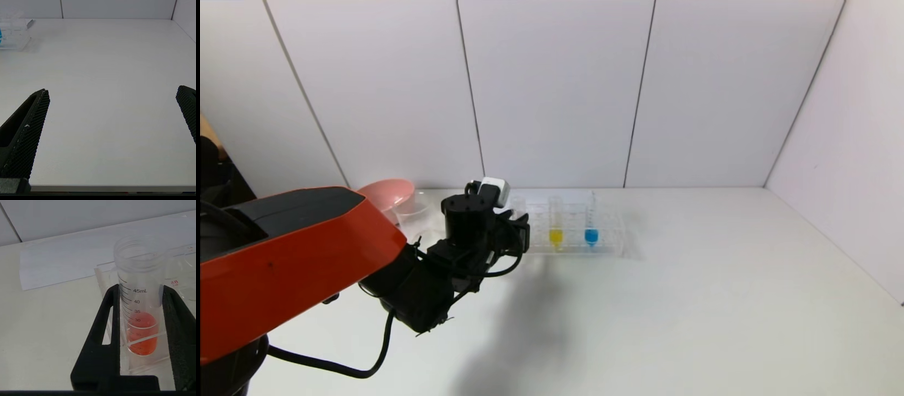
- depth of the white paper sheet @ 76,262: 10.8 inches
- distance from the point at 126,354 to the white paper sheet @ 76,262: 6.2 inches
- more distant of the point at 126,354 / the point at 0,305: the point at 0,305
- measured depth of the point at 31,301: 9.6 inches
- est. distance the point at 0,305 to the point at 169,373: 8.7 inches
